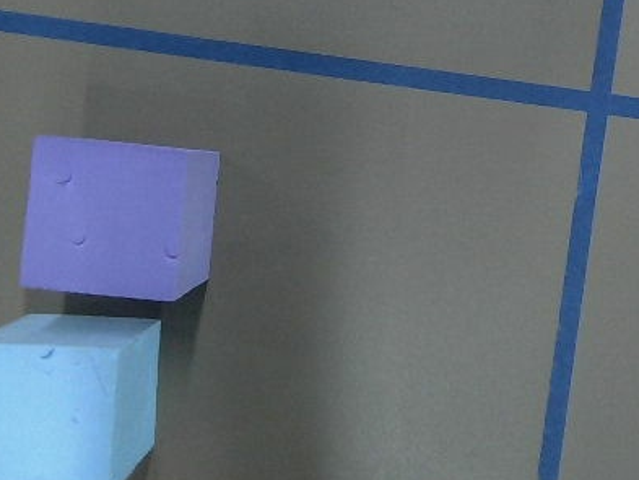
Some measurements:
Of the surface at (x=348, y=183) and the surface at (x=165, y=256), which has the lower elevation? The surface at (x=348, y=183).
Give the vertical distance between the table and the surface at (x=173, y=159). 6.0 cm.
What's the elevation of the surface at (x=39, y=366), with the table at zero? 6.2 cm.
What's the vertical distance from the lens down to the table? 35.7 cm.
